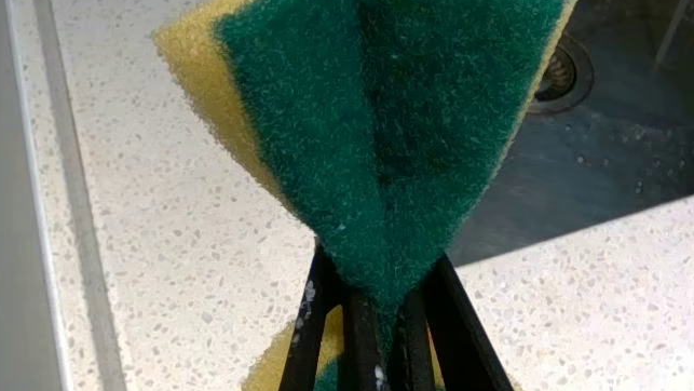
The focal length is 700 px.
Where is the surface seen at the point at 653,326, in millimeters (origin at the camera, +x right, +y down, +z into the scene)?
(145, 62, 334)

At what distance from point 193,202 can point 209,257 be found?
36 millimetres

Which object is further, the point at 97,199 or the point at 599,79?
the point at 599,79

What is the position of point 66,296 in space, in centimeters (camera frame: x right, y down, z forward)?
(-12.4, 4.5, 30.4)

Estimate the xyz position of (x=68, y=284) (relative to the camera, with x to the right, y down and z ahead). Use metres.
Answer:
(-0.125, 0.040, 0.309)

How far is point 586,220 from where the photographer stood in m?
0.642

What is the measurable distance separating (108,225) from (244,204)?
0.074 m

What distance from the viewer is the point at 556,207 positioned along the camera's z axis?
25.45 inches

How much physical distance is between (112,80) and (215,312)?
0.170 metres

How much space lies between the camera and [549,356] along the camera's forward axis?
0.324 m

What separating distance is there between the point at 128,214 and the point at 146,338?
0.246ft

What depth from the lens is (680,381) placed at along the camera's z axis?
318 mm

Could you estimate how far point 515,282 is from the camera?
349 millimetres

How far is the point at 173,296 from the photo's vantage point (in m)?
0.350

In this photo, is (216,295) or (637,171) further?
(637,171)

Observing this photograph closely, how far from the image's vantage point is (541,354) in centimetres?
32.5

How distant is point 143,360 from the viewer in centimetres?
32.9

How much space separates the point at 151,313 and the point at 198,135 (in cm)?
11.2

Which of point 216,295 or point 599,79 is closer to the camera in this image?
point 216,295

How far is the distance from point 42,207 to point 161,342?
85 mm

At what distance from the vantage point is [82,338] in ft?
0.947
